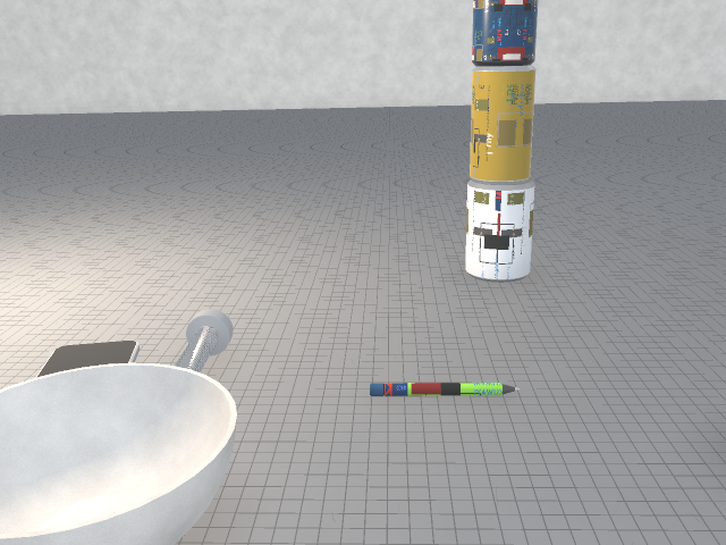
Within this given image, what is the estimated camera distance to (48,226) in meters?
1.062

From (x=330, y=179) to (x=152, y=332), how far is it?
0.810 m

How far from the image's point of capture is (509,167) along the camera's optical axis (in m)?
0.713

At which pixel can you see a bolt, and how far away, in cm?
(205,338), 55.4 cm

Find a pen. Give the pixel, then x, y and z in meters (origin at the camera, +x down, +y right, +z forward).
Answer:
[440,388], at (0.087, 0.058, 0.503)

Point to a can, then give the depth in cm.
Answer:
(501, 124), 69.9 cm

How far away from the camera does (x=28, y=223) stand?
1088mm

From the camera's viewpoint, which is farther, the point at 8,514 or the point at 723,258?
the point at 723,258

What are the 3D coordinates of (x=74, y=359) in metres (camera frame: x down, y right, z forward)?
(0.073, -0.244, 0.567)

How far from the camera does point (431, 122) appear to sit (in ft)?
8.261

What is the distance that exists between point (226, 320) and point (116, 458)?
0.188 m

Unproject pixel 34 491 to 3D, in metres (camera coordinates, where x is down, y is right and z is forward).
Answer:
(0.126, -0.189, 0.387)

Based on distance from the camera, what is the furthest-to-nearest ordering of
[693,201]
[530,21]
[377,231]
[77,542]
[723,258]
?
[693,201] → [377,231] → [723,258] → [530,21] → [77,542]

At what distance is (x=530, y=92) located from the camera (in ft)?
2.293

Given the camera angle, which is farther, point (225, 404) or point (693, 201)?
point (693, 201)

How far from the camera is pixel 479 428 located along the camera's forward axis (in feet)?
1.519

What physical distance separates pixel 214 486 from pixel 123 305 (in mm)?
425

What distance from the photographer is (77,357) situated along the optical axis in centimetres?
57.1

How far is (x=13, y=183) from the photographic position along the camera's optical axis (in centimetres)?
145.0

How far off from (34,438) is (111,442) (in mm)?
43
